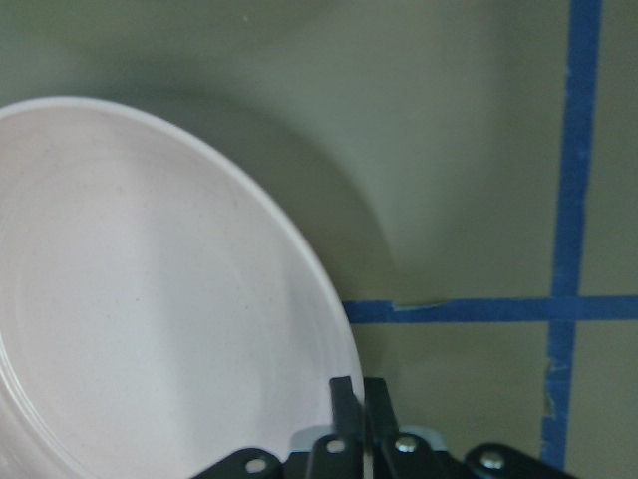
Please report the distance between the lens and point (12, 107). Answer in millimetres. 170 mm
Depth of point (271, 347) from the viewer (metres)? 0.187 m
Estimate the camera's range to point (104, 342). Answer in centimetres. 20.3 cm
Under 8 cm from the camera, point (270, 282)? no
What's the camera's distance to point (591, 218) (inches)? 6.6 in
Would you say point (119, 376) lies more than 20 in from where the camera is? no
